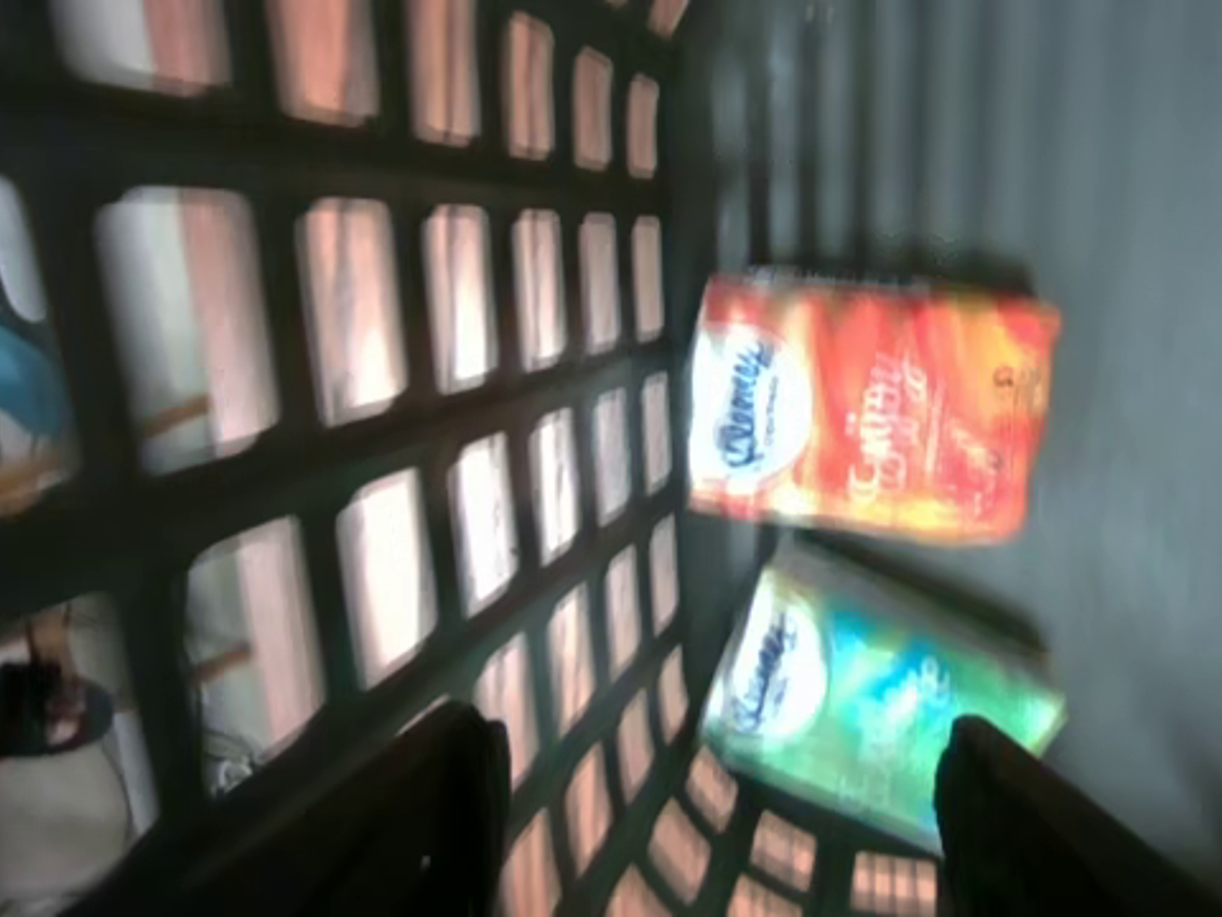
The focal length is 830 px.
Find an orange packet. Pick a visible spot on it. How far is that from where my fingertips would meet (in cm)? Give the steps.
Where the fingertips would meet: at (708, 753), depth ≈ 9.5 cm
Orange packet: at (869, 385), depth ≈ 17.6 cm
Forward = object depth − fingertip depth = 17.6 − 9.5 = 8.1 cm
Right of the fingertips ≈ 3.3 cm
Down from the fingertips ≈ -5.0 cm
Total distance = √(forward² + right² + down²) = √(8.1² + 3.3² + (-5.0)²) = 10.1 cm
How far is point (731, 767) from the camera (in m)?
0.213
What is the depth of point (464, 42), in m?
0.117
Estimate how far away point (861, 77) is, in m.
0.188
